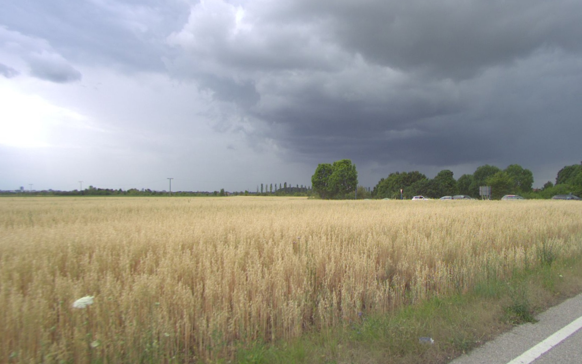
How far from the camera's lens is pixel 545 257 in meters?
6.96

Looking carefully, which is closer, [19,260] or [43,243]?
[19,260]

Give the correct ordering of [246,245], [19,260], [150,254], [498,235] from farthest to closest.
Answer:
[498,235] > [246,245] > [150,254] > [19,260]

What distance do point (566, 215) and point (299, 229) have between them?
9.78 m

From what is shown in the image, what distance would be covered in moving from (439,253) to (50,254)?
6.07 m

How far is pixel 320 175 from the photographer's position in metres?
79.3

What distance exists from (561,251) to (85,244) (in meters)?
8.04

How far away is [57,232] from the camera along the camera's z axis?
5384 millimetres

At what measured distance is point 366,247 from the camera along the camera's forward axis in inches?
233

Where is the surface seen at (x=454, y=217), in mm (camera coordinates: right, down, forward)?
(3745, 795, 8772)

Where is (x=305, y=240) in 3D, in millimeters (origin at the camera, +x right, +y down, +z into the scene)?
(225, 873, 6018)

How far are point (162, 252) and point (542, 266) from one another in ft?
21.6

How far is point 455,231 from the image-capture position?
7.80 metres

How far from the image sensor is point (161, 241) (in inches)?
199

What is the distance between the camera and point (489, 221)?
904 cm

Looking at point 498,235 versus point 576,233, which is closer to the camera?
point 498,235

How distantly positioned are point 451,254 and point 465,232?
1.05 metres

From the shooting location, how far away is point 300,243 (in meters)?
5.70

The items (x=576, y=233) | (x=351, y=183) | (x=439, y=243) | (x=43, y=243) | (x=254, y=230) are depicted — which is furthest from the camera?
(x=351, y=183)

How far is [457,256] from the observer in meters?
6.91

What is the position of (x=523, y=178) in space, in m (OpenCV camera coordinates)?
(47.57, -0.69, 77.46)

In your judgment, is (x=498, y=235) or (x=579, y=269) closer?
(x=579, y=269)

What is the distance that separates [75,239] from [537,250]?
7.94 metres
